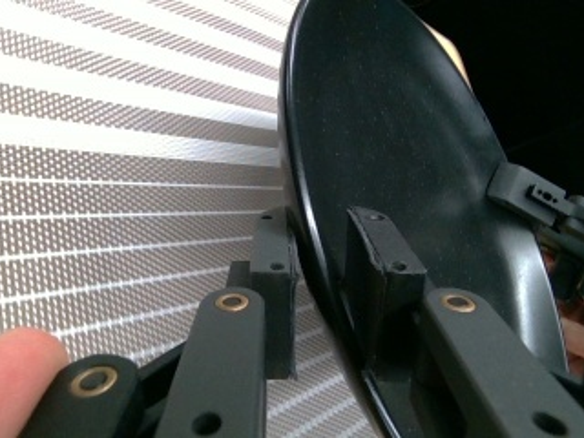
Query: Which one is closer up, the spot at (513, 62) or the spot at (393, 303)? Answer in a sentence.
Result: Between the spot at (513, 62) and the spot at (393, 303), the one that comes first in depth is the spot at (393, 303).
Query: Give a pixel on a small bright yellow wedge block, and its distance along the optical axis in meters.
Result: I can't spot any small bright yellow wedge block.
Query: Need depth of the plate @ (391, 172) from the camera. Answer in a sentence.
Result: As far as I can tell, the plate @ (391, 172) is 0.19 m from the camera.
